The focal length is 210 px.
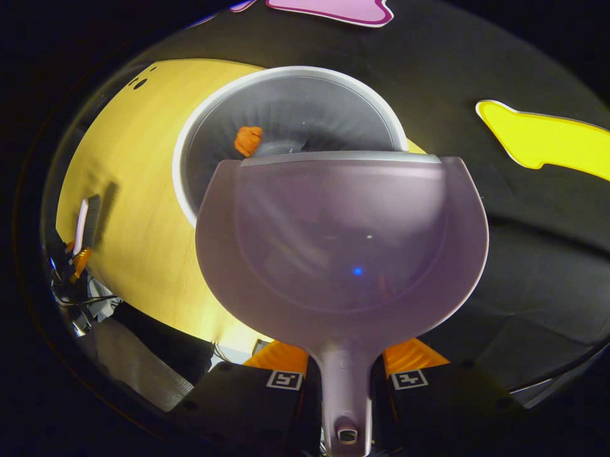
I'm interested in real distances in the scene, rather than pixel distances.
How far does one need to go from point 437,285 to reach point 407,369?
7.5 centimetres

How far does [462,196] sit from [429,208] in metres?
0.03

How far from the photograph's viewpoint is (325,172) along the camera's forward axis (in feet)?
0.50

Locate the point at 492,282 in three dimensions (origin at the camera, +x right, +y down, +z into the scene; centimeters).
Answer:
(47.0, 15.8, 33.6)

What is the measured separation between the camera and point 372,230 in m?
0.15

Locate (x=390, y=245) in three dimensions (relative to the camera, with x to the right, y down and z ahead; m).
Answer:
(0.065, 0.015, 0.146)

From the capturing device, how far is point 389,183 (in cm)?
14.5

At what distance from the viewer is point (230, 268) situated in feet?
0.46

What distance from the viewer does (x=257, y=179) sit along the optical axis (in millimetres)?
164

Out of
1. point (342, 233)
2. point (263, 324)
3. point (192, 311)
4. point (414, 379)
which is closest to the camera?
point (414, 379)

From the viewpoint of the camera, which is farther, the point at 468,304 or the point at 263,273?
the point at 468,304

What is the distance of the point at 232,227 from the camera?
0.530ft

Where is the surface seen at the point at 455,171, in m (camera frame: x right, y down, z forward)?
(0.117, -0.054, 0.123)

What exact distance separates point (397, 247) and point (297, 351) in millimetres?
111

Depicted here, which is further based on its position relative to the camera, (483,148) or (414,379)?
(483,148)

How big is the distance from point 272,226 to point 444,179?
0.15m

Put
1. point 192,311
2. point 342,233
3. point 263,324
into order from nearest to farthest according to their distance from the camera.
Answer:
1. point 263,324
2. point 342,233
3. point 192,311

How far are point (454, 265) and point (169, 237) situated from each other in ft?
1.24

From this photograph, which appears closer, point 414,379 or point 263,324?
point 414,379

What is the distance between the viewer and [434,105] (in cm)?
17.9

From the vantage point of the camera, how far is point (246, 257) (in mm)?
158

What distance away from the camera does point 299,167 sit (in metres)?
0.16

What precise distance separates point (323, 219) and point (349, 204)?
0.03 meters
